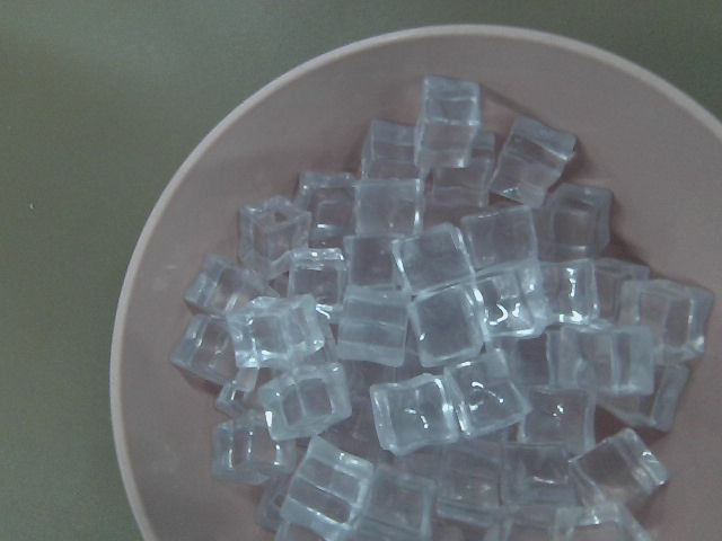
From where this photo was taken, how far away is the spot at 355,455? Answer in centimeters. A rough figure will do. 18
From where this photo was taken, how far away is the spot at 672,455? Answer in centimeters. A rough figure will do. 18
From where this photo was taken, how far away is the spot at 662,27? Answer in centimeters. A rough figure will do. 25
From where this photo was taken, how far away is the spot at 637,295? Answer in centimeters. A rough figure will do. 18
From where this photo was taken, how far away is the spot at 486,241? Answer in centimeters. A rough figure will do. 19
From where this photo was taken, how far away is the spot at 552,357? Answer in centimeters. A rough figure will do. 18
